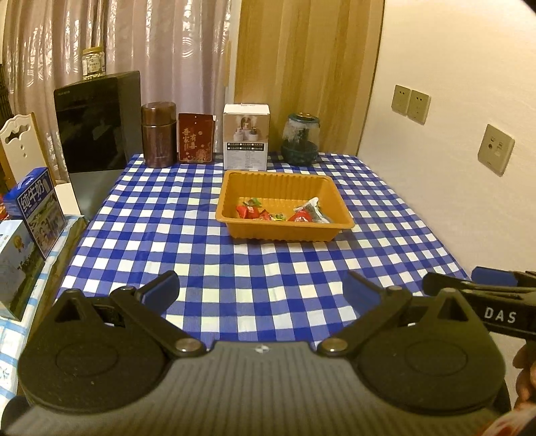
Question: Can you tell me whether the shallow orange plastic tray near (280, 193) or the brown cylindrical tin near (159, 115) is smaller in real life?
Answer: The brown cylindrical tin

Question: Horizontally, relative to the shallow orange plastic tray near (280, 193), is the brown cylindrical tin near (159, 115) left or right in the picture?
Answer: Left

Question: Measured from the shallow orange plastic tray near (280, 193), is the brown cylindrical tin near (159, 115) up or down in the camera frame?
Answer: Up

